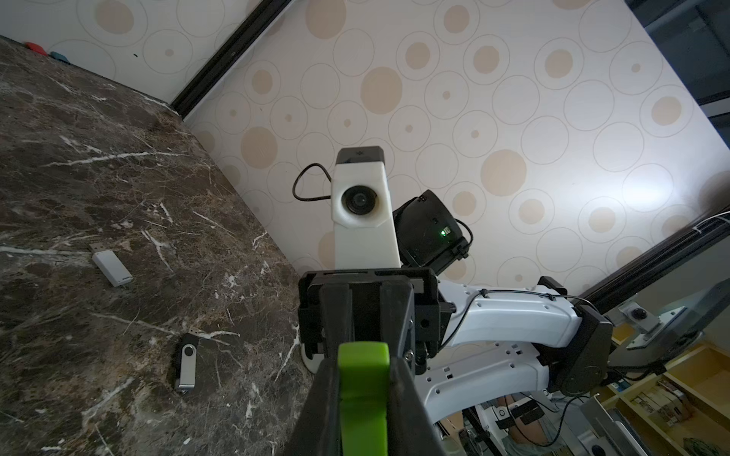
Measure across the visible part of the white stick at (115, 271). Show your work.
True size: about 4.6 cm
Edge pixels: (99, 251), (125, 284)
Size in the image = sqrt((125 - 99)^2 + (284 - 251)^2) = 42 px
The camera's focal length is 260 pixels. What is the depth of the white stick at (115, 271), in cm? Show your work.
Depth = focal length * true size / size in the image = 260 * 4.6 / 42 = 28.5 cm
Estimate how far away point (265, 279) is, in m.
0.524
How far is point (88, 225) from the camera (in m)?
0.304
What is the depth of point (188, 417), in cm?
27.0
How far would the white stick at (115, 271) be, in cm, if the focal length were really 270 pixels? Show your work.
Depth = focal length * true size / size in the image = 270 * 4.6 / 42 = 29.6 cm
